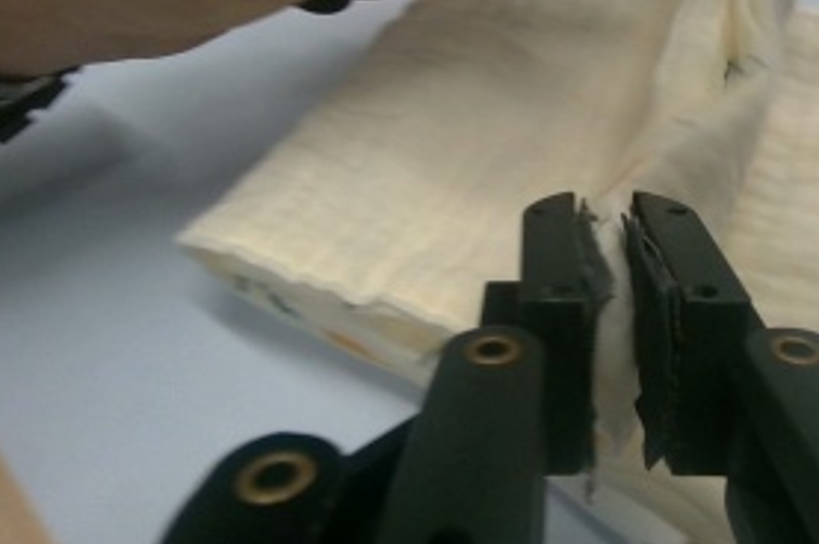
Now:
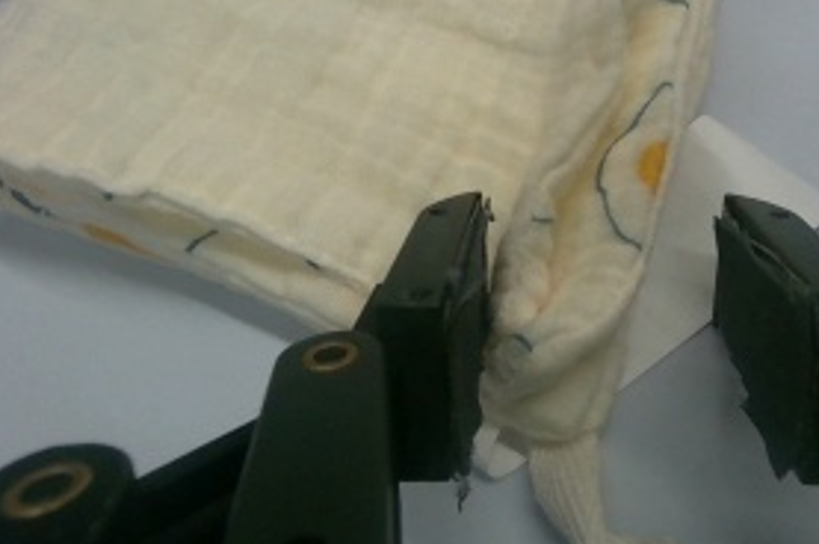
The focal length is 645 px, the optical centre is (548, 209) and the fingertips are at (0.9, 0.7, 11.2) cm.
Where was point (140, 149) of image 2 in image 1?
[375, 265]
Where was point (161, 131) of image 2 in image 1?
[390, 251]
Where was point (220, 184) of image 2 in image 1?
[429, 292]
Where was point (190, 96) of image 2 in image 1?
[408, 223]
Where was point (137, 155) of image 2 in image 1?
[373, 270]
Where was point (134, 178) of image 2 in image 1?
[369, 290]
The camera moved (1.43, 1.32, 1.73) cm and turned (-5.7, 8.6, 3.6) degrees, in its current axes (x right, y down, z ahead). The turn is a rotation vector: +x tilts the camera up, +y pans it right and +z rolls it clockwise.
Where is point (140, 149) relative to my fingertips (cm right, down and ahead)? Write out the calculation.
In image 1: (375, 265)
Lens distortion: small
With the camera's turn undone = (375, 265) rotated by (5.7, -8.6, -3.6) degrees = (269, 216)
Disparity in x = 269 - 140 = 129 px
Pixels from centre = 269 - 548 = -279 px
Depth = (focal length · move right - pixels from centre · move ahead) / disparity = (645 · 1.43 - (-279) · 1.73) / 129 = (922.35 - (-482.67)) / 129 = 1405.02 / 129 = 10.9 cm
Right of the camera = (x - centre x) · depth / focal length = (140 - 548) · 10.9 / 645 = -6.9 cm
Down from the camera = (y - centre y) · depth / focal length = (149 - 209) · 10.9 / 645 = -1.0 cm
From the fingertips = (right, down, depth) - fingertips = (-6.9, -1.0, 10.9) - (0.9, 0.7, 11.2) = (-7.8, -1.7, -0.3) cm
If I closed now, would that point be between the fingertips? no
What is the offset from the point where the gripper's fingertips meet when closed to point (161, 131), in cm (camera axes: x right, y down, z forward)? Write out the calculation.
In image 1: (390, 251)
Lens distortion: small
With the camera's turn undone = (390, 251) rotated by (5.7, -8.6, -3.6) degrees = (284, 201)
Disparity in x = 284 - 161 = 123 px
Pixels from centre = 284 - 548 = -264 px
Depth = (focal length · move right - pixels from centre · move ahead) / disparity = (645 · 1.43 - (-264) · 1.73) / 123 = (922.35 - (-456.72)) / 123 = 1379.07 / 123 = 11.2 cm
Right of the camera = (x - centre x) · depth / focal length = (161 - 548) · 11.2 / 645 = -6.7 cm
Down from the camera = (y - centre y) · depth / focal length = (131 - 209) · 11.2 / 645 = -1.4 cm
From the fingertips = (right, down, depth) - fingertips = (-6.7, -1.4, 11.2) - (0.9, 0.7, 11.2) = (-7.6, -2.1, 0.0) cm
If I closed now, would that point be between the fingertips? no
